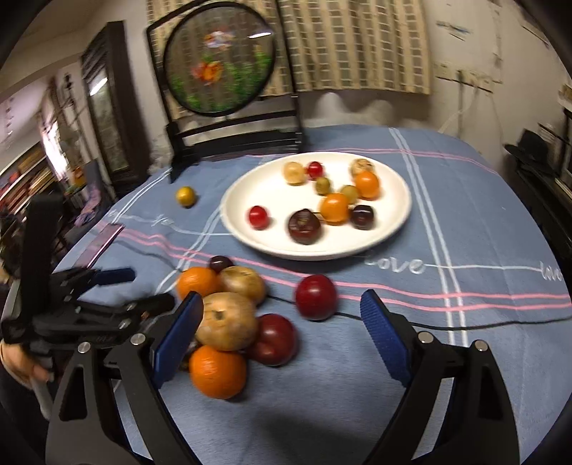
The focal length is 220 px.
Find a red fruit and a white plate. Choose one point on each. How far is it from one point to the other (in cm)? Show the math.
Red fruit: at (314, 296), depth ≈ 16.9 cm
White plate: at (263, 186), depth ≈ 36.2 cm
Offset across the image ≈ 14.1 cm
Depth offset = 36.2 − 16.9 = 19.3 cm
Straight-line distance = √(offset across the image² + depth offset²) = √(14.1² + 19.3²) = 23.9 cm
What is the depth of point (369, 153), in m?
0.396
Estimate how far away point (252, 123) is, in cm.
111.0
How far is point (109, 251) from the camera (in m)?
0.323
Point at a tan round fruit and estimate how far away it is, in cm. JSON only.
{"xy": [229, 325], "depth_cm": 13.1}
